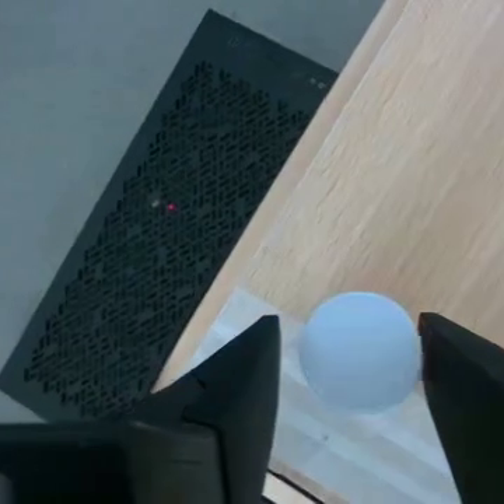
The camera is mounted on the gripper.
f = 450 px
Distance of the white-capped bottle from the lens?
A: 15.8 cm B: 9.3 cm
B: 9.3 cm
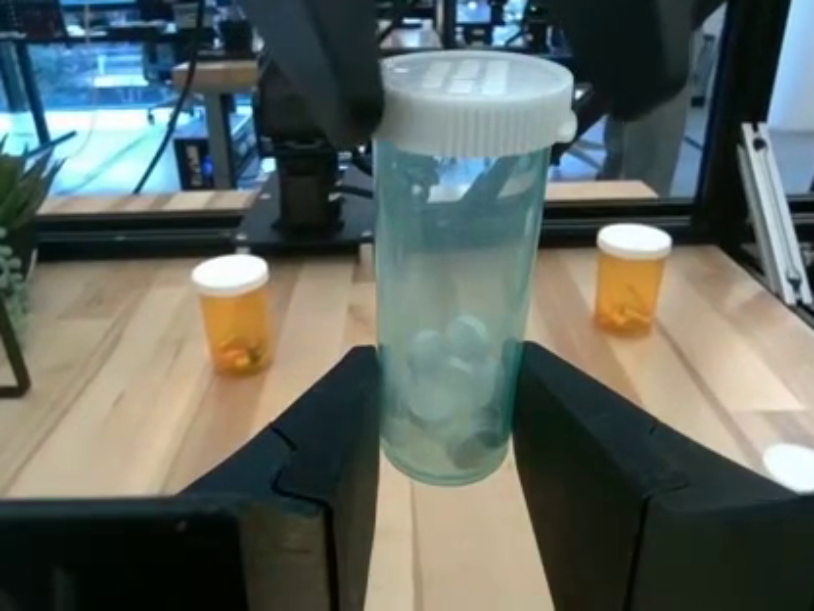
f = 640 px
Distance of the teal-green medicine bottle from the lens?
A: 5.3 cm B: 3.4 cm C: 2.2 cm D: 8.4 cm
D: 8.4 cm
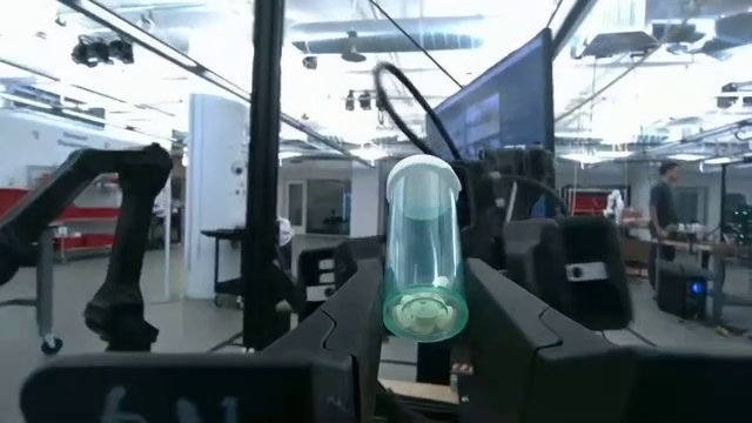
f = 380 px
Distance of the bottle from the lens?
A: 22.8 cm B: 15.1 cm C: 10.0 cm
C: 10.0 cm
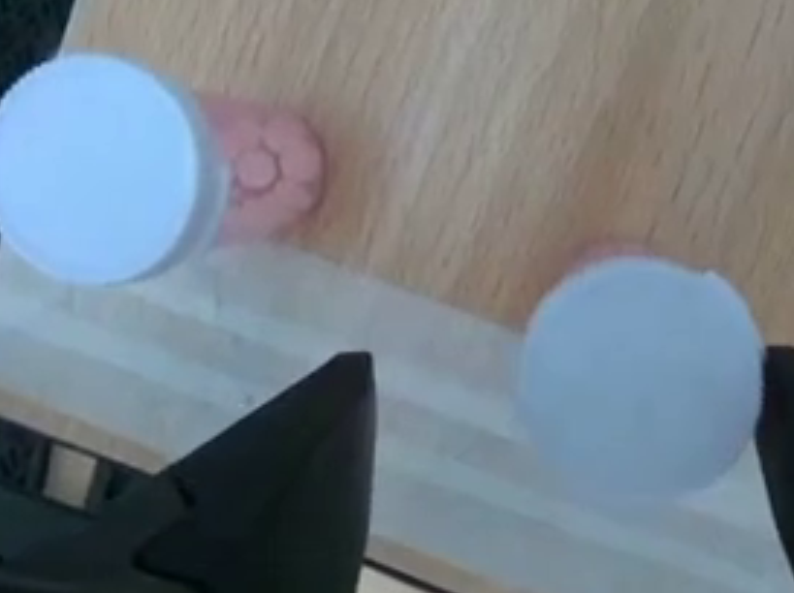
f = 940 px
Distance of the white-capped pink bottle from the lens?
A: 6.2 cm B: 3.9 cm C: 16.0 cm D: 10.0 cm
D: 10.0 cm
